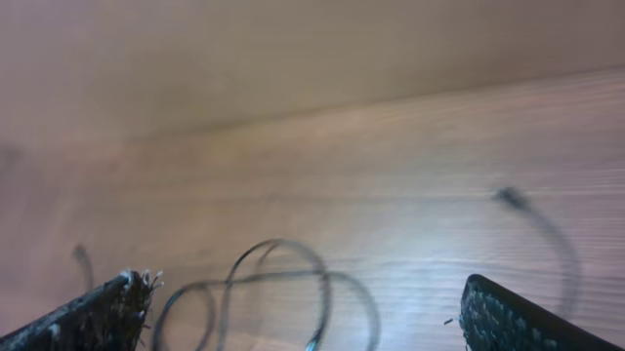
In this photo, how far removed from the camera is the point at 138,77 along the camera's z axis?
1.818ft

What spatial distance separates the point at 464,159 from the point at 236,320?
406 mm

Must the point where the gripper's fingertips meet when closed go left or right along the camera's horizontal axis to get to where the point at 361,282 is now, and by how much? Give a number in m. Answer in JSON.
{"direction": "right", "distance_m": 0.070}

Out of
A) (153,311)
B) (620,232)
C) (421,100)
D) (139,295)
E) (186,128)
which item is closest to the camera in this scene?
(139,295)

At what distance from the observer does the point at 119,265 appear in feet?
2.02

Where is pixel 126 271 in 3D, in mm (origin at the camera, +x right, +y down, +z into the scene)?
(-351, 188, 602)

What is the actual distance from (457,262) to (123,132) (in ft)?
2.49

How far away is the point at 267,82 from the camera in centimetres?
52.5

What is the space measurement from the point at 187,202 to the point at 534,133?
57.9 centimetres

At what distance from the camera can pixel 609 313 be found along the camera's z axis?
0.32 meters

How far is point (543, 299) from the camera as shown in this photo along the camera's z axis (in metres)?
0.34

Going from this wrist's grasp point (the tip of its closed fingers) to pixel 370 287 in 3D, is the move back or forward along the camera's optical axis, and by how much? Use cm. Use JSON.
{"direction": "forward", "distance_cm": 32.5}

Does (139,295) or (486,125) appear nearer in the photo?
(139,295)

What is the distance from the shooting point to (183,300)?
20.67 inches

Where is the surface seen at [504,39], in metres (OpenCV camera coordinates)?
(0.242, -0.167, 0.390)

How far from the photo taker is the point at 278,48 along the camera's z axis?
451mm

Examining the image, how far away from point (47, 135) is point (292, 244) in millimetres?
780

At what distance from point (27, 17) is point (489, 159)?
683 mm

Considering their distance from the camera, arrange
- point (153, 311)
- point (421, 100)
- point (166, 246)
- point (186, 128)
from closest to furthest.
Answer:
1. point (421, 100)
2. point (153, 311)
3. point (166, 246)
4. point (186, 128)

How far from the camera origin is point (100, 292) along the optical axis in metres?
0.07

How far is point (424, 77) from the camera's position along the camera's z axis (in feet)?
1.54

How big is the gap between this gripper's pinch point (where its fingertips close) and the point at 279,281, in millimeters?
401

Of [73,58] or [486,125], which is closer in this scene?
[486,125]

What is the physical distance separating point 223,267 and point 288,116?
0.960 feet

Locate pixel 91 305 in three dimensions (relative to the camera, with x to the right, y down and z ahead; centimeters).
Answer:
(-4.9, 3.0, 7.0)

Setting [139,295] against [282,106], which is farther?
[282,106]

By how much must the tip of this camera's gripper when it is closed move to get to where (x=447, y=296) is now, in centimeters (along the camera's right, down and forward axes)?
(16.7, 11.5, 28.6)
